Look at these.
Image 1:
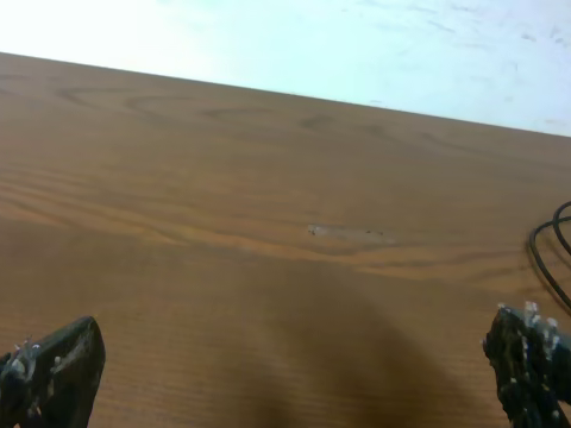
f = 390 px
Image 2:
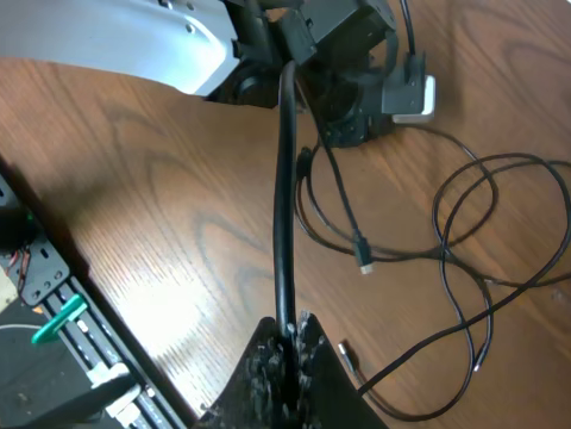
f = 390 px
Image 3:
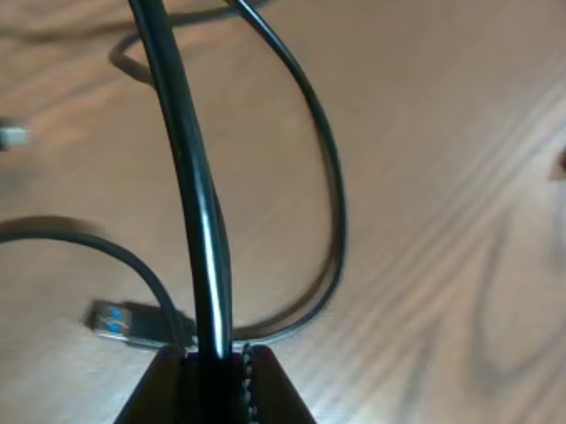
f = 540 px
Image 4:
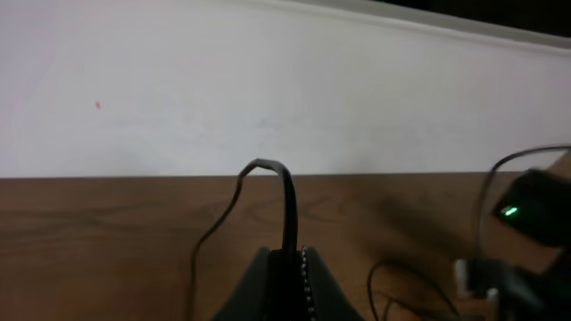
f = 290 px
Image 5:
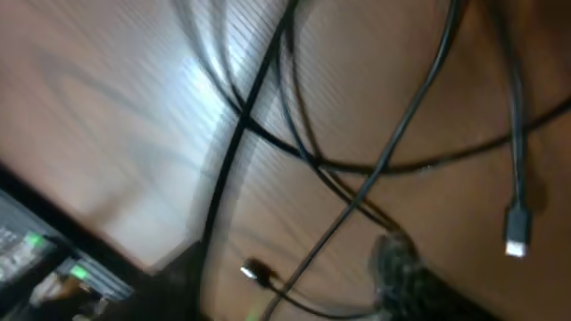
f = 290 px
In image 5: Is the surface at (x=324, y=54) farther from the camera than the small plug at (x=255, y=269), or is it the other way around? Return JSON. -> {"estimate": "small plug at (x=255, y=269)"}
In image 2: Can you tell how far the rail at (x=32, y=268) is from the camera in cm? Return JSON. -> {"estimate_cm": 49.1}
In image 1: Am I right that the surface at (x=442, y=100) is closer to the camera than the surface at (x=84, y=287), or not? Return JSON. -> {"estimate": false}
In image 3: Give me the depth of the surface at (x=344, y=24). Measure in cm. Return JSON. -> {"estimate_cm": 30.1}
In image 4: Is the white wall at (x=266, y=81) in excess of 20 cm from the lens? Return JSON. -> {"estimate": true}
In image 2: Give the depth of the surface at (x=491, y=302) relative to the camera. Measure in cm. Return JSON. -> {"estimate_cm": 47.4}
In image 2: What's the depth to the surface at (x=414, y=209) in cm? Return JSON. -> {"estimate_cm": 49.8}
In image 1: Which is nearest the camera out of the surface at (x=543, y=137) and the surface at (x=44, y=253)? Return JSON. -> {"estimate": "surface at (x=44, y=253)"}
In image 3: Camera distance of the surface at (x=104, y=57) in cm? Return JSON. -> {"estimate_cm": 23.0}
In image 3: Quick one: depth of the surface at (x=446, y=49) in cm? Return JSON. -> {"estimate_cm": 33.6}
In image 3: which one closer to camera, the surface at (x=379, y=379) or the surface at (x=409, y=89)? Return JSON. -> {"estimate": "surface at (x=379, y=379)"}
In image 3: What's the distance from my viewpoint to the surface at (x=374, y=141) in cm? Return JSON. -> {"estimate_cm": 29.7}
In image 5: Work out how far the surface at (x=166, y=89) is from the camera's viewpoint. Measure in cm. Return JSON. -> {"estimate_cm": 20.3}
